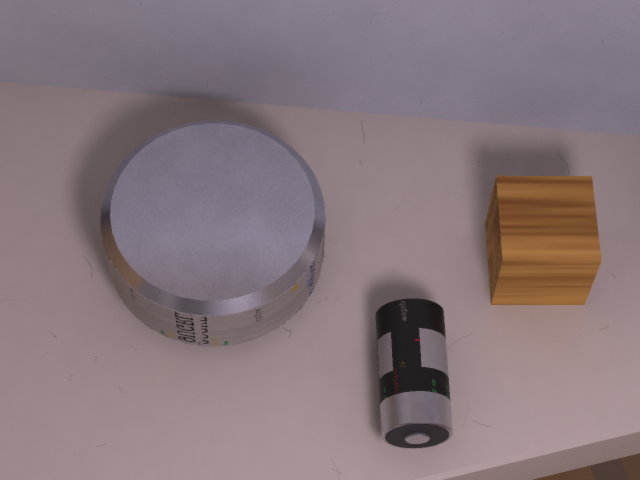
Q: Could you work out the distance between the battery located at (x=413, y=374) and the block located at (x=542, y=240)? A rough figure will do.
A: 7 cm
Q: So how far away from us is the can located at (x=213, y=232) in this picture? A rough figure will do.
A: 58 cm
Q: Estimate the camera's range to the block located at (x=542, y=240). A rough figure will do.
A: 58 cm
Q: How far into the scene is the battery located at (x=413, y=374), counting from the camera? A rough figure will do.
A: 56 cm
Q: Please tell me the depth of the spot at (x=369, y=110) as seen from the camera. A rough figure will do.
A: 65 cm
Q: depth of the spot at (x=225, y=292)
A rough figure will do.
A: 57 cm
Q: Determine the distance from the spot at (x=160, y=22) to the can located at (x=213, y=232). A rough figure will do.
A: 9 cm
